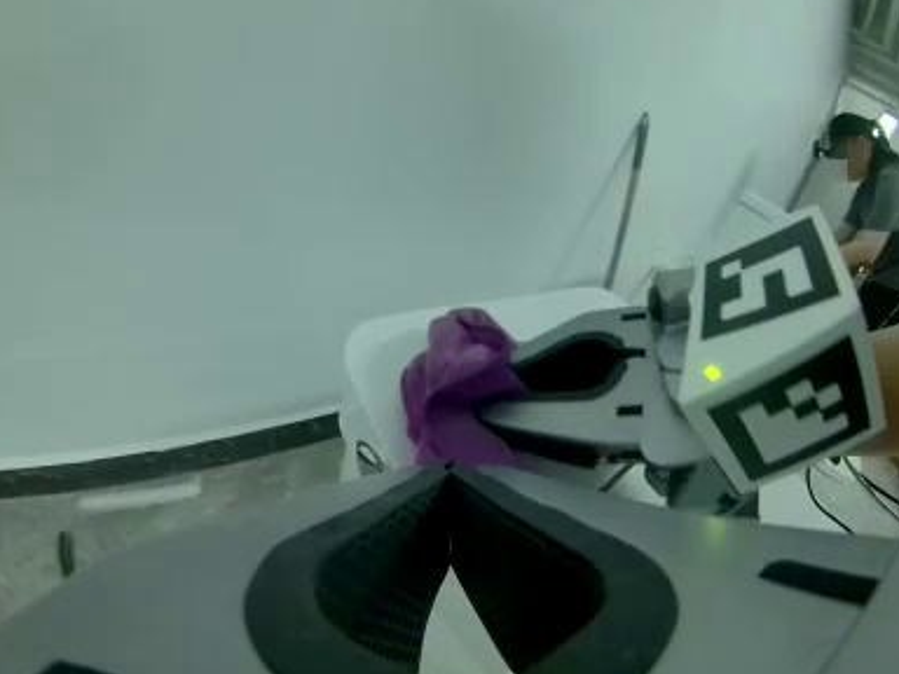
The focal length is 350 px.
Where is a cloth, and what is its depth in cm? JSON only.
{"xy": [455, 382], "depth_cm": 18.8}
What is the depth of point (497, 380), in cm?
19.3
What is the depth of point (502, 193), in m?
0.663
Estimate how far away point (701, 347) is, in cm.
10.9
